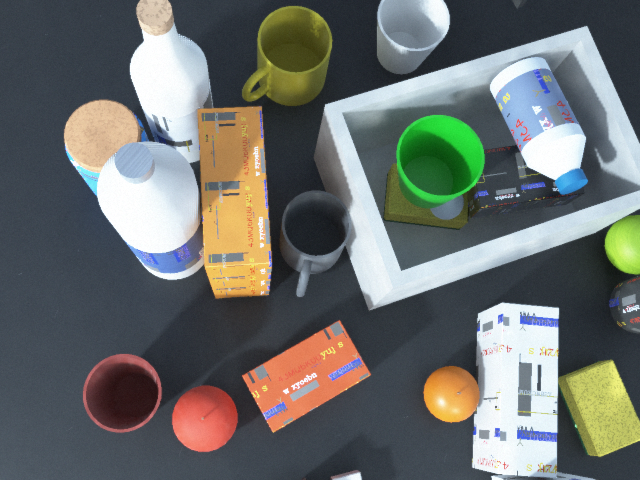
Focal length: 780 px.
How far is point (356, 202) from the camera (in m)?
0.805
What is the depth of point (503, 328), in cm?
83.8
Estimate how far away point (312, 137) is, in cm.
97.3
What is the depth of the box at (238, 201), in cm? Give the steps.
True span: about 6.1 cm
Opposite edges: (202, 203), (267, 200)
Span in pixels = sqrt((267 - 202)^2 + (203 - 200)^2) = 65 px
Distance from the camera = focal length * true span / span in pixels = 780 * 6.1 / 65 = 73.2 cm
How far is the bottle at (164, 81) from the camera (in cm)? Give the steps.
True span: about 7.2 cm
Opposite edges: (135, 86), (208, 74)
Span in pixels = sqrt((208 - 135)^2 + (86 - 74)^2) = 74 px
Distance from the camera = focal length * true span / span in pixels = 780 * 7.2 / 74 = 75.9 cm
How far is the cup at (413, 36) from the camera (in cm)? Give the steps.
True span: about 8.0 cm
Opposite edges: (377, 36), (444, 36)
Span in pixels = 444 - 377 = 67 px
Distance from the camera = focal length * true span / span in pixels = 780 * 8.0 / 67 = 93.1 cm
